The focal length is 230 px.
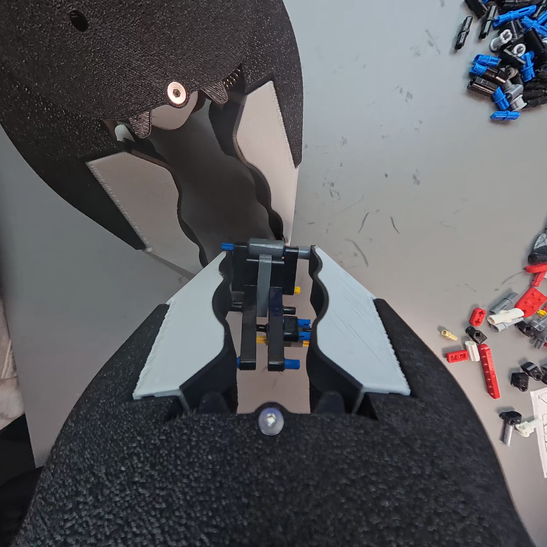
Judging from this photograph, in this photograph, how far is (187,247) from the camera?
11.9cm

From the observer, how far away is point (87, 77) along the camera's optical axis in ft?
0.208

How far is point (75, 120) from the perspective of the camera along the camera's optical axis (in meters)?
0.070

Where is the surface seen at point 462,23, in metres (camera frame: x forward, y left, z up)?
(0.152, -0.125, 0.166)

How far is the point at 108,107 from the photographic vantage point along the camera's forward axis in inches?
2.72

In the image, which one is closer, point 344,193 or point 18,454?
point 344,193

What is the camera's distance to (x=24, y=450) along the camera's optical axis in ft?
0.712

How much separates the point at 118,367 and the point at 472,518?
3.35 inches

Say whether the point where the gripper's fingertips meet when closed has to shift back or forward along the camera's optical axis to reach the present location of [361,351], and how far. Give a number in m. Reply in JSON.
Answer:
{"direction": "back", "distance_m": 0.081}

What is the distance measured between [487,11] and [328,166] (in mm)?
137

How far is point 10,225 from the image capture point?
0.550ft

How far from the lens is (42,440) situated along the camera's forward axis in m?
0.203

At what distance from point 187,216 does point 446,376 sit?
17.1 centimetres

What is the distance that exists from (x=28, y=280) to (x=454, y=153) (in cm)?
33.5

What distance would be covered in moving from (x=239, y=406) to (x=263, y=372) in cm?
3.9

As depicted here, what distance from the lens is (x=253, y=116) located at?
0.096 m

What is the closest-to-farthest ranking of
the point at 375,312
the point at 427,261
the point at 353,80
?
the point at 375,312, the point at 353,80, the point at 427,261

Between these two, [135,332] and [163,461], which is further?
[135,332]

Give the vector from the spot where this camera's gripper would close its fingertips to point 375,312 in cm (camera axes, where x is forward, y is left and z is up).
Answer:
(-6.6, -3.9, -2.9)

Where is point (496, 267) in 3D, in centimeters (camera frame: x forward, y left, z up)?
(18.8, -18.2, 0.5)

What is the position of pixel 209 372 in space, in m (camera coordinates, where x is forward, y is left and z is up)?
(0.066, 0.018, -0.029)

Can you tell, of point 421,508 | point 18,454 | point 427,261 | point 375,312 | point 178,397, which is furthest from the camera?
point 18,454

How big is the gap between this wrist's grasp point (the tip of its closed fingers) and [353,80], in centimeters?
13.0

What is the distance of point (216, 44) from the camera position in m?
0.073

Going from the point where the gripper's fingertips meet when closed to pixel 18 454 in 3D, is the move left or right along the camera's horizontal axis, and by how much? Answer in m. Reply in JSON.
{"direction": "left", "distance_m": 0.241}

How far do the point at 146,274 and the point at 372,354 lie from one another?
170mm
